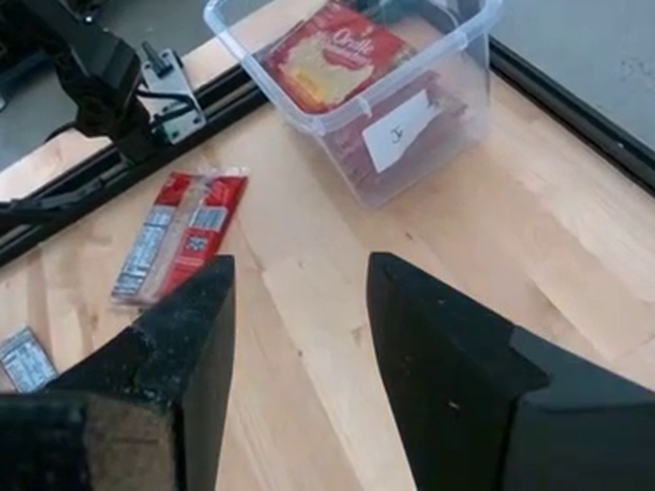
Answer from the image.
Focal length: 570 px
[INFO] gripper tip distance to the basket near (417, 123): 38.4 centimetres
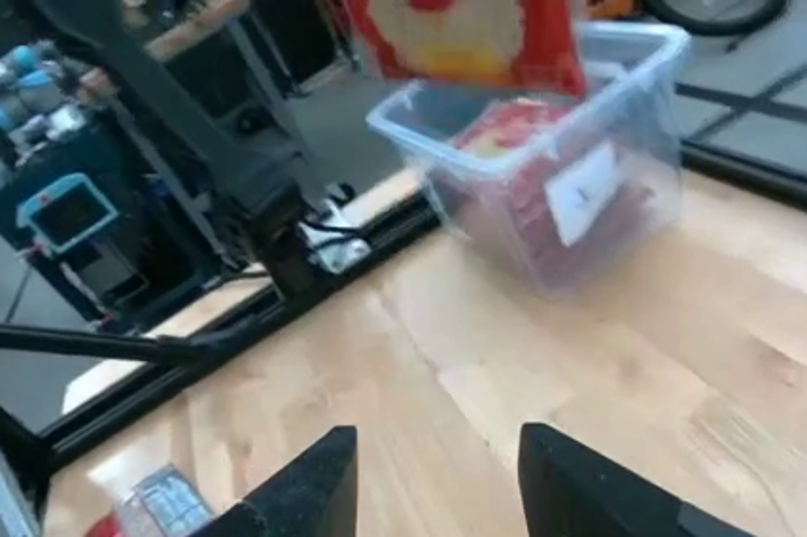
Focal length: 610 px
[INFO] gripper tip distance to the basket near (564, 140): 36.9 centimetres
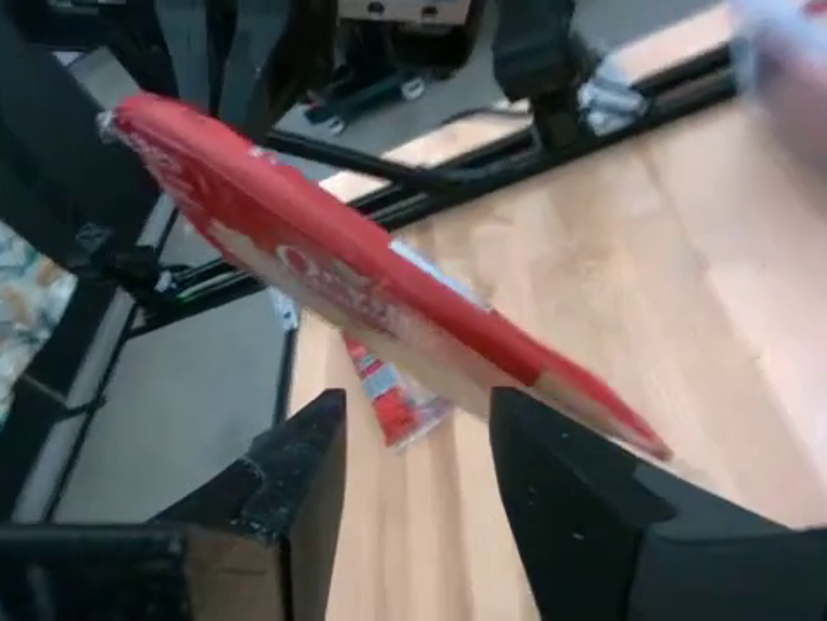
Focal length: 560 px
[INFO] gripper tip distance to the bag near (360, 275): 3.5 centimetres
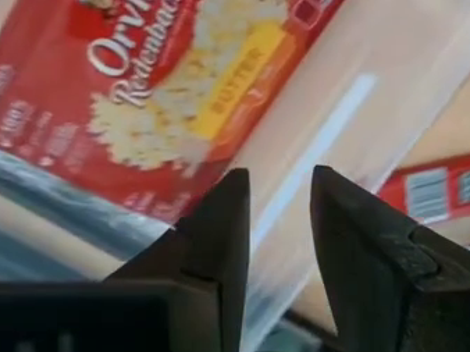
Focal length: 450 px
[INFO] gripper tip distance to the top bag near (166, 42): 8.4 centimetres
